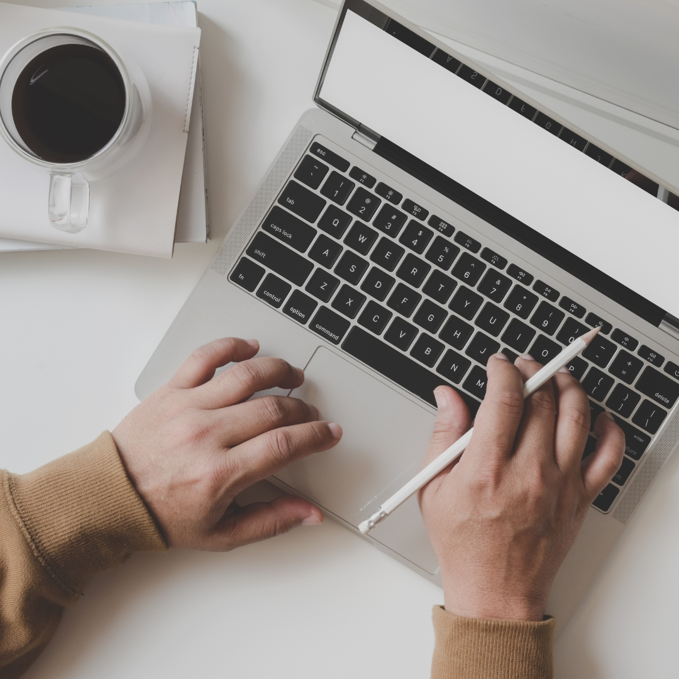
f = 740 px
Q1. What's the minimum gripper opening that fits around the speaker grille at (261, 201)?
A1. ~10mm

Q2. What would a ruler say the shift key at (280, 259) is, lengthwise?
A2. ~41mm

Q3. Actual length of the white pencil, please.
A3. ~185mm

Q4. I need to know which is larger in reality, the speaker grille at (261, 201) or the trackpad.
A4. the trackpad

